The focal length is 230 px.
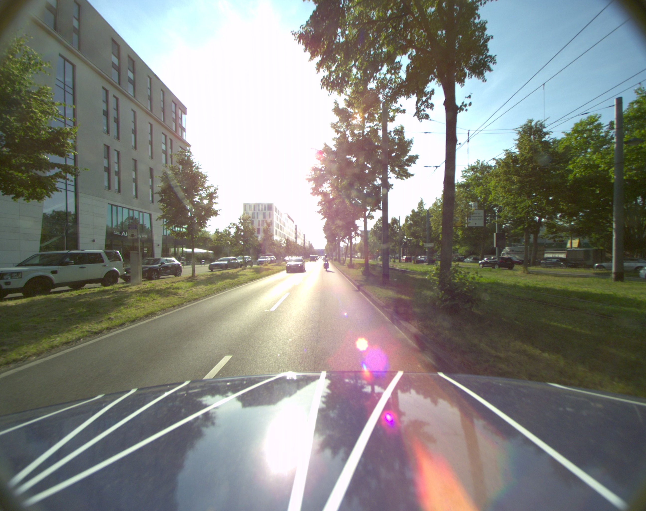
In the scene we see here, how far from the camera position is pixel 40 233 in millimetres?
17528

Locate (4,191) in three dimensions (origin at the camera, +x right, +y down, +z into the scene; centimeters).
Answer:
(-943, -195, 669)

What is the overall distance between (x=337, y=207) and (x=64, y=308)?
20901mm

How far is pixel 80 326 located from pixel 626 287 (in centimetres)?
1967

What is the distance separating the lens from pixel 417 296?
8.40 metres

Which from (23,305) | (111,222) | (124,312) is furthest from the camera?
(111,222)

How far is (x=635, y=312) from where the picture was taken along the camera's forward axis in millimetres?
5841

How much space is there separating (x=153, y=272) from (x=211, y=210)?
5.63 metres

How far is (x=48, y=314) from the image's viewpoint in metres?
6.46

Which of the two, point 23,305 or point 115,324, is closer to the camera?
point 115,324

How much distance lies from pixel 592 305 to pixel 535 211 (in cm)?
1063

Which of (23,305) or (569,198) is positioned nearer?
(23,305)

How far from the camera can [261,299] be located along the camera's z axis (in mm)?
9137

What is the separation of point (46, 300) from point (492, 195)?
1646 inches

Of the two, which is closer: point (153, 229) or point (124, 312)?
point (124, 312)

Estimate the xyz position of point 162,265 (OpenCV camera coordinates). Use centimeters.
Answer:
(-1094, 53, 1537)

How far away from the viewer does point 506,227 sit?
38.6 metres

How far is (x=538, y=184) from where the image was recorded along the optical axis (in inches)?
572

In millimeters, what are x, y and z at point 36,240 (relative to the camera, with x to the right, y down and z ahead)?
(-21977, -1348, 17340)

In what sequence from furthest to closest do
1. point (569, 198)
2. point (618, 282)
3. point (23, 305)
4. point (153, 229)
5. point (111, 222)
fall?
point (153, 229) → point (111, 222) → point (569, 198) → point (618, 282) → point (23, 305)

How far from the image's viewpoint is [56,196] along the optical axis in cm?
697

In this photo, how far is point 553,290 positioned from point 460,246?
2763 inches

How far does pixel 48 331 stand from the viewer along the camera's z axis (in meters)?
5.18
